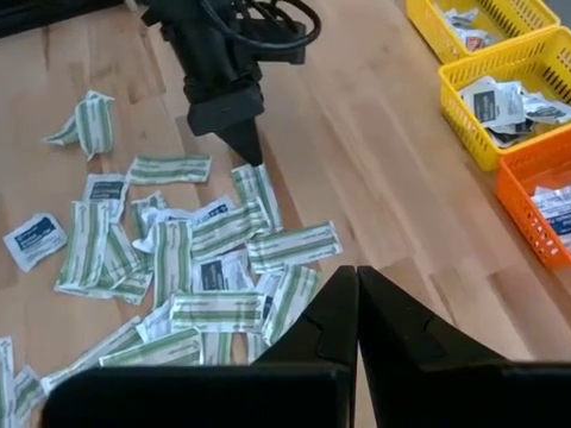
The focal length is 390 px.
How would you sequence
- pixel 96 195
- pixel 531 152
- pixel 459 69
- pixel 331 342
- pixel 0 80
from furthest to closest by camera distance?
1. pixel 0 80
2. pixel 96 195
3. pixel 459 69
4. pixel 531 152
5. pixel 331 342

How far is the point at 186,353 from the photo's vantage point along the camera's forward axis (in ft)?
1.112

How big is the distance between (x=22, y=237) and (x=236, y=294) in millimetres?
231

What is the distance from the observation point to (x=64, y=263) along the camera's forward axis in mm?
385

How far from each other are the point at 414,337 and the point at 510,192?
0.322m

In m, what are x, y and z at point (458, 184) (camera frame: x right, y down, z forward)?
(0.177, -0.030, 0.377)

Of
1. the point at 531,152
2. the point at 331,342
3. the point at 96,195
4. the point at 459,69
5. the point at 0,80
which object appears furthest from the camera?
the point at 0,80

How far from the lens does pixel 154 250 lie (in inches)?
15.09

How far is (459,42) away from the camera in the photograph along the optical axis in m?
0.379

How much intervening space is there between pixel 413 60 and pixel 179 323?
15.34 inches

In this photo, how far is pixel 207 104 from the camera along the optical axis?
31.1 cm

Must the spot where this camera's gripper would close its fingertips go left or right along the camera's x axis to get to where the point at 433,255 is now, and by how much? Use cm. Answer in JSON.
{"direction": "right", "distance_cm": 11.8}

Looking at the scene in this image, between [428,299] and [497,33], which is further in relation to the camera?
[497,33]

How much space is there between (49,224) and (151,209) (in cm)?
10.7

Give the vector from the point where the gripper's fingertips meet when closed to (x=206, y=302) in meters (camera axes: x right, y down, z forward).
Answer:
(-0.092, 0.062, 0.247)

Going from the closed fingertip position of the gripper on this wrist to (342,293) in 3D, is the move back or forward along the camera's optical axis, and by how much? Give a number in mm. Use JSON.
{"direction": "back", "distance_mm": 24}

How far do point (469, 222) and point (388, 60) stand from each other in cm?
22.4

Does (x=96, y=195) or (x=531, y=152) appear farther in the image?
(x=96, y=195)

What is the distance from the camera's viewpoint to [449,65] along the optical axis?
367 millimetres

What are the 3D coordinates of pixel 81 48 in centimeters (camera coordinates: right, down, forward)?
(-26.0, -21.3, 51.7)

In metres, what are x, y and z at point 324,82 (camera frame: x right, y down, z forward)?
(0.047, -0.155, 0.451)

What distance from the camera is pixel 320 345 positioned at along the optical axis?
0.062m

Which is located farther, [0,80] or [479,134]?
[0,80]

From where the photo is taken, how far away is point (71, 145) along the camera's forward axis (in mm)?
453

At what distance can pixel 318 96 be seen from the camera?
0.443 m

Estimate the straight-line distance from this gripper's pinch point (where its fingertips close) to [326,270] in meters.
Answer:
0.253

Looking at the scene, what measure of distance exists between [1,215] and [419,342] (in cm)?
48.1
